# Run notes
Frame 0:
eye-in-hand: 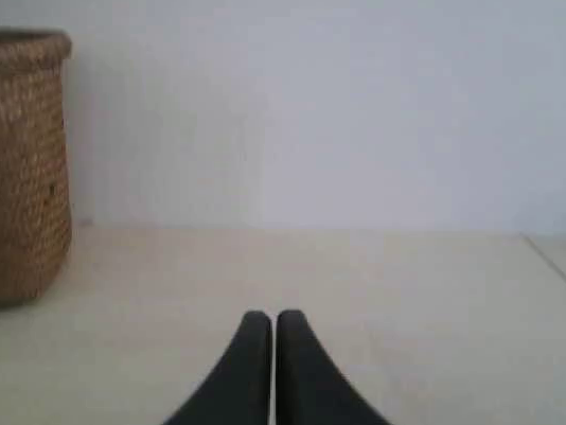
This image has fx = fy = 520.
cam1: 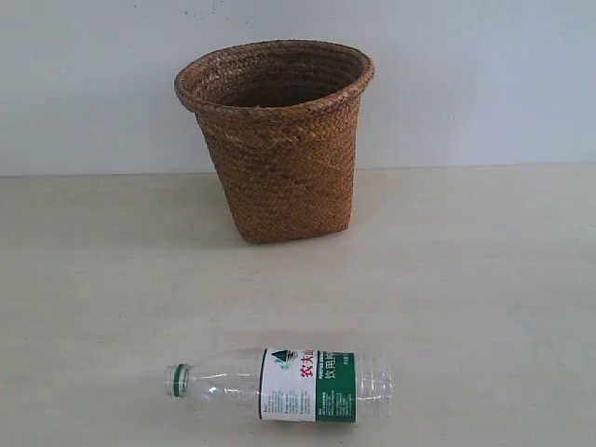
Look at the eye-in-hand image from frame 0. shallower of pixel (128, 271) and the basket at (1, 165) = the basket at (1, 165)
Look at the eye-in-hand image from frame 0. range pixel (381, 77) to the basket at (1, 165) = 41.7 centimetres
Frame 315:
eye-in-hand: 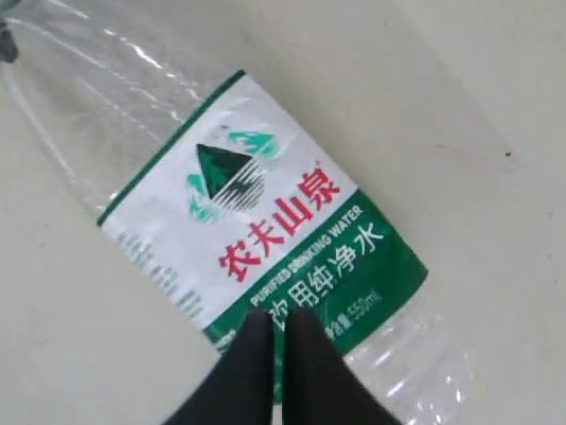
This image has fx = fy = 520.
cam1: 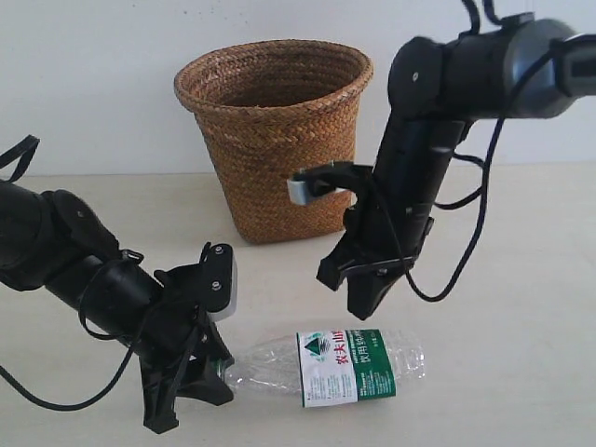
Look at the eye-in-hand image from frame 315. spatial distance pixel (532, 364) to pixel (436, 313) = 4.0 centimetres
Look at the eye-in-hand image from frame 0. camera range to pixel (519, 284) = 59.4 centimetres
